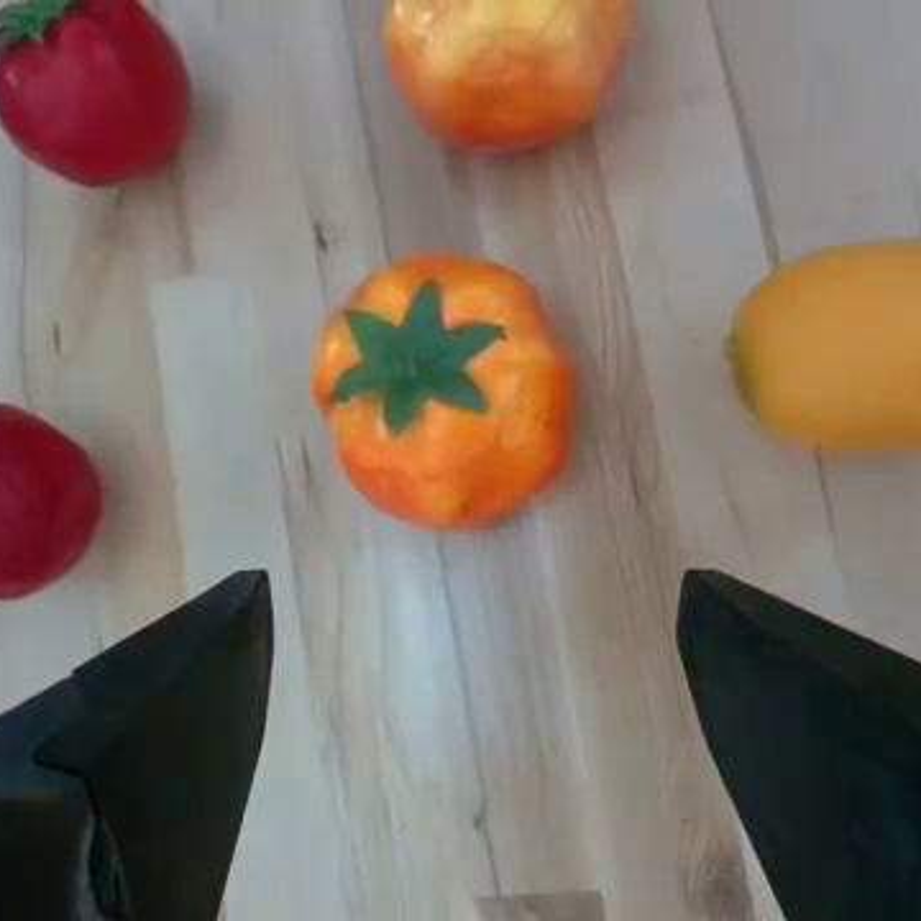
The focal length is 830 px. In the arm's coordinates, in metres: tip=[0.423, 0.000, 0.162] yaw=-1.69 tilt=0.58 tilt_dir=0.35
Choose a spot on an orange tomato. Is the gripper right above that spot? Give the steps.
Orange tomato: pixel (438, 367)
Going straight down, the gripper lands at: (583, 609)
Offset right in the image ≈ -0.031 m
Offset up in the image ≈ 0.066 m
Image right, in the arm's axes = (cos(yaw), sin(yaw)) = (cos(-1.69), sin(-1.69)) = (-0.119, -0.993)
Image up, in the arm's axes = (-sin(yaw), cos(yaw)) = (0.993, -0.119)
Move = offset right * image right + offset up * image up = -0.031 * (-0.119, -0.993) + 0.066 * (0.993, -0.119) = (0.069, 0.023) m
New position = tip + move = (0.423, 0.000) + (0.069, 0.023) = (0.492, 0.023) m
Length of the move = sqrt(0.069^2 + 0.023^2) = 0.073 m
Lined up (within 0.02 m)? 0.073 >= 0.02, so no
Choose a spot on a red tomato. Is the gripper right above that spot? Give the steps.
Red tomato: pixel (88, 72)
Going straight down, the gripper lands at: (583, 609)
Offset right in the image ≈ -0.149 m
Offset up in the image ≈ 0.179 m
Image right, in the arm's axes = (cos(yaw), sin(yaw)) = (cos(-1.69), sin(-1.69)) = (-0.119, -0.993)
Image up, in the arm's axes = (-sin(yaw), cos(yaw)) = (0.993, -0.119)
Move = offset right * image right + offset up * image up = -0.149 * (-0.119, -0.993) + 0.179 * (0.993, -0.119) = (0.195, 0.127) m
New position = tip + move = (0.423, 0.000) + (0.195, 0.127) = (0.618, 0.127) m
Length of the move = sqrt(0.195^2 + 0.127^2) = 0.233 m
Lined up (within 0.02 m)? 0.233 >= 0.02, so no
